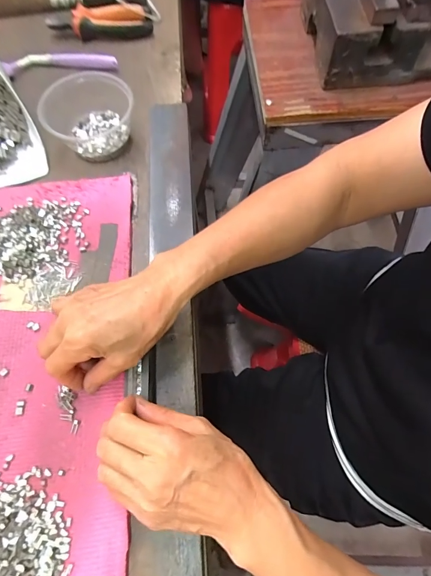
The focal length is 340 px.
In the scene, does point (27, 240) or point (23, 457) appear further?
point (27, 240)

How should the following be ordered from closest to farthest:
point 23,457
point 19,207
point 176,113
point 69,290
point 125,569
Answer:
point 125,569 → point 23,457 → point 69,290 → point 19,207 → point 176,113

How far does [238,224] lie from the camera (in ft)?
1.00

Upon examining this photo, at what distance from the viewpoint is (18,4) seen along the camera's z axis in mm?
550

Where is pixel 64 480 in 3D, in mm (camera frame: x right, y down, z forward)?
(-128, 163, 285)

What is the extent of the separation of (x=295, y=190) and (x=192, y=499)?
0.863 feet

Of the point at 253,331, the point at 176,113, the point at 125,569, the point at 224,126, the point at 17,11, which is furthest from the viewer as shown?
the point at 253,331

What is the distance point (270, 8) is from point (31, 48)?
40.8 centimetres

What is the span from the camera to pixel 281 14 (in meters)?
0.61

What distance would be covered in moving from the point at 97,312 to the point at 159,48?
18.41 inches

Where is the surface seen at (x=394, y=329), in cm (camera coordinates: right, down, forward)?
(16.8, 3.9, 31.1)

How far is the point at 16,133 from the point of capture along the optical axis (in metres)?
0.44

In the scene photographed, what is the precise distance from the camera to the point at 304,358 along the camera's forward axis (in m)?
0.54

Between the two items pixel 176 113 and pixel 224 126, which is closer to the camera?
pixel 176 113

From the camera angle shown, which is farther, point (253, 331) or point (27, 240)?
point (253, 331)

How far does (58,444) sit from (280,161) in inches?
20.62

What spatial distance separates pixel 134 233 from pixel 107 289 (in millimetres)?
134

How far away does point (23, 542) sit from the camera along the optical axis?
0.26 meters

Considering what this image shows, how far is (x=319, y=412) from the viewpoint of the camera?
452 millimetres

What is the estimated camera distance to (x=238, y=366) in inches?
40.79

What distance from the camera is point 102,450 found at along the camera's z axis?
9.47 inches

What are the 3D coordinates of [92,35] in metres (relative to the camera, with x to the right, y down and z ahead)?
(-0.182, -0.376, 0.523)

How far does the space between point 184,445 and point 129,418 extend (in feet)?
0.14
